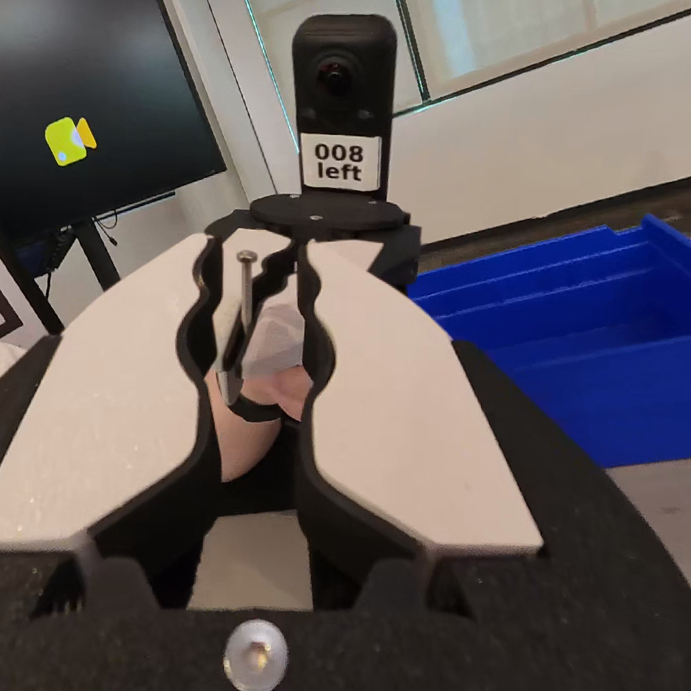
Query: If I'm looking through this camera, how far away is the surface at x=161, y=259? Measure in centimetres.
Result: About 10.7 centimeters.
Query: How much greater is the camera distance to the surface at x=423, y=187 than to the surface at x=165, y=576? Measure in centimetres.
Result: About 240.6 centimeters.
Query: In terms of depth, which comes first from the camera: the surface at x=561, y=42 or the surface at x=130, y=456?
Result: The surface at x=130, y=456.
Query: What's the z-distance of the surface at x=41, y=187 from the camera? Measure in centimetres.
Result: About 164.2 centimeters.
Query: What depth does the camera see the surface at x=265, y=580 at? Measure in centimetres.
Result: About 41.5 centimeters.
